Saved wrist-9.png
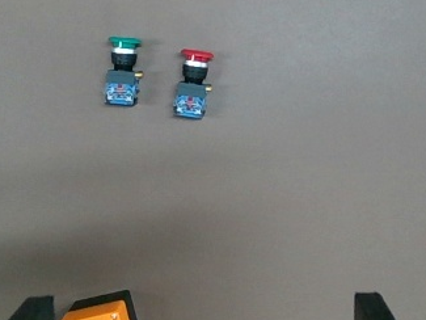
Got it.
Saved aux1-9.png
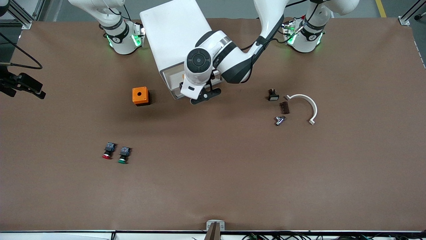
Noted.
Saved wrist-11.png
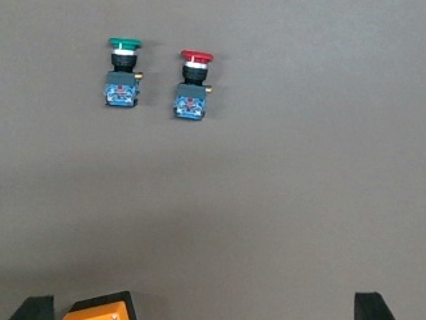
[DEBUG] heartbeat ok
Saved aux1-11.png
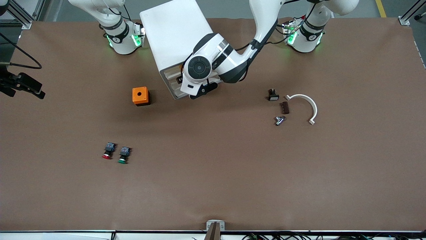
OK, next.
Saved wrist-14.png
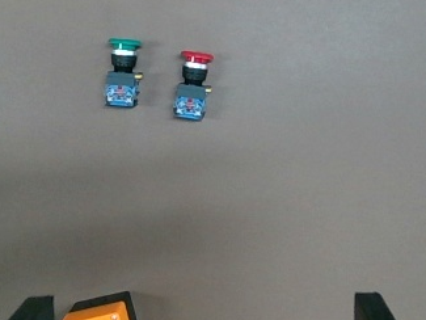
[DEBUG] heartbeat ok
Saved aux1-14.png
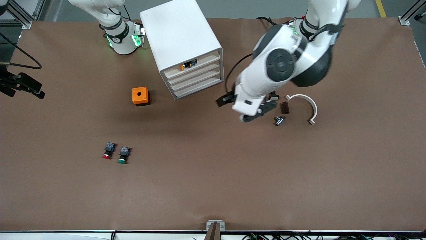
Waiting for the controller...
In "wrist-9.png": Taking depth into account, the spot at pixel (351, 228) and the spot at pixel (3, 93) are 0.455 meters apart.
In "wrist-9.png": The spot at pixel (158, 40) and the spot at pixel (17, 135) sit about 0.207 meters from each other.
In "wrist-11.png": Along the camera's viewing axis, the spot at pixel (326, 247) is 0.631 meters out.
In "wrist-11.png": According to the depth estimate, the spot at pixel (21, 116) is 0.623 meters from the camera.
